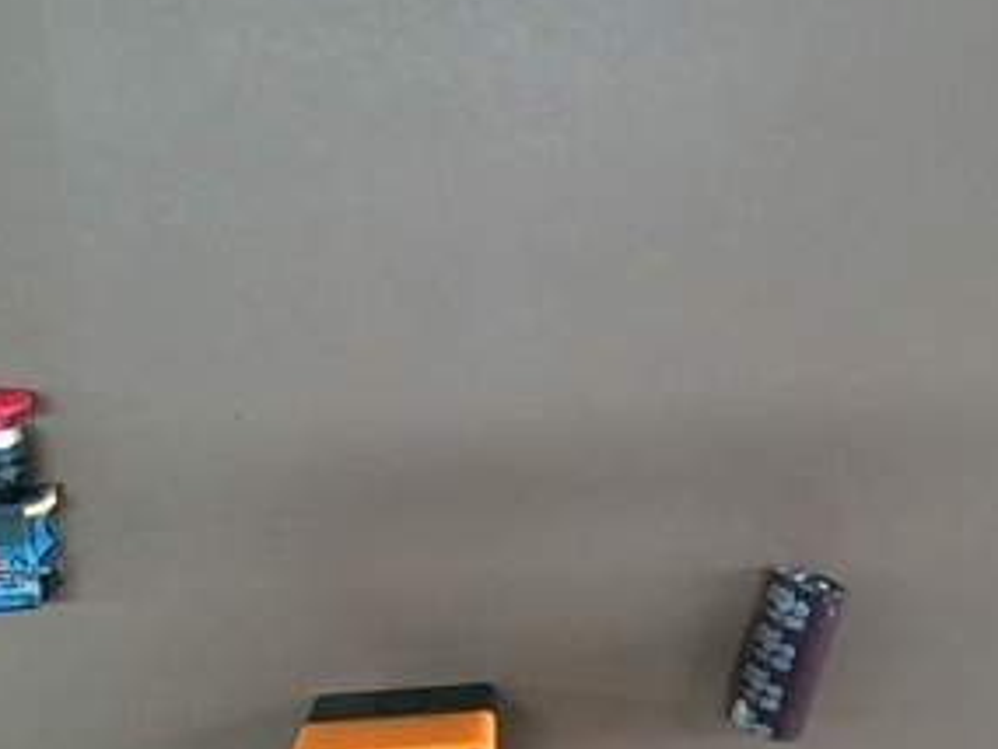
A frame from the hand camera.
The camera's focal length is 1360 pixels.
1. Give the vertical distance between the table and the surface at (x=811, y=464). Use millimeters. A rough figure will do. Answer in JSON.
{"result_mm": 0}
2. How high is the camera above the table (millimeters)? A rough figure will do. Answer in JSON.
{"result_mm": 504}
